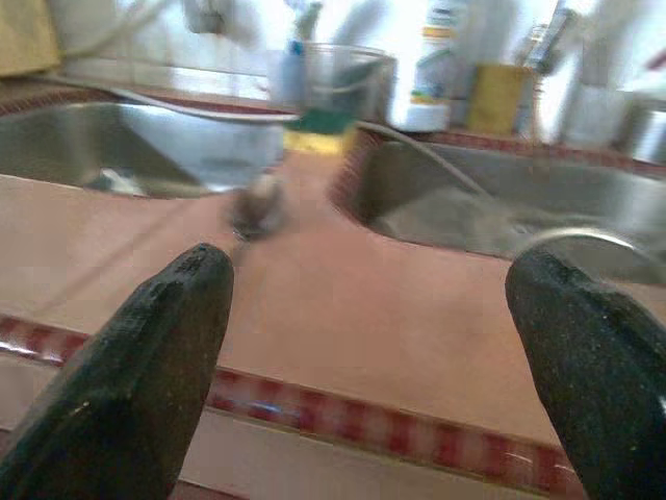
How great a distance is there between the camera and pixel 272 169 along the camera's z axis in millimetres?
409

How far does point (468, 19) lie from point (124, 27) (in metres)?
0.53

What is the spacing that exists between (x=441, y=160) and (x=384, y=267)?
0.34 metres

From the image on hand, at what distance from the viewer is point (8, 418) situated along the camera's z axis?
0.717 feet

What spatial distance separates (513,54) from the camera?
0.57 m

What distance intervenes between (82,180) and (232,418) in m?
0.63

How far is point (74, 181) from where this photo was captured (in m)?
0.65

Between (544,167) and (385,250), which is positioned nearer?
(385,250)

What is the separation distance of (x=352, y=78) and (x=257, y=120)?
5.95 inches

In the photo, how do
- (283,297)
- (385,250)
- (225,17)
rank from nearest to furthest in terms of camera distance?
(283,297), (385,250), (225,17)

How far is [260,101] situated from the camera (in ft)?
2.18

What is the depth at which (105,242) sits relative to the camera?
0.892 ft

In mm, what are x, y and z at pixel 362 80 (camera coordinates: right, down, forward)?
(37, -207, 532)

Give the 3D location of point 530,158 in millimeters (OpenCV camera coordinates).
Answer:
(261, -113, 555)

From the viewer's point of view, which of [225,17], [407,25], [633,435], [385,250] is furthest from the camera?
[225,17]

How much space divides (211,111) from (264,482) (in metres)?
0.54

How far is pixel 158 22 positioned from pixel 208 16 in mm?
120

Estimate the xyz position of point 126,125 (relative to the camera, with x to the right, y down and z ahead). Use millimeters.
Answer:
(-326, -187, 660)

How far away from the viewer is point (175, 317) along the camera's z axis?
0.229 feet

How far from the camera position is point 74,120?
63.1cm

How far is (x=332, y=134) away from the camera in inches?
17.88

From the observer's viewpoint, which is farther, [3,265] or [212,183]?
[212,183]

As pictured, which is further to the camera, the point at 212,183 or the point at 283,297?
the point at 212,183
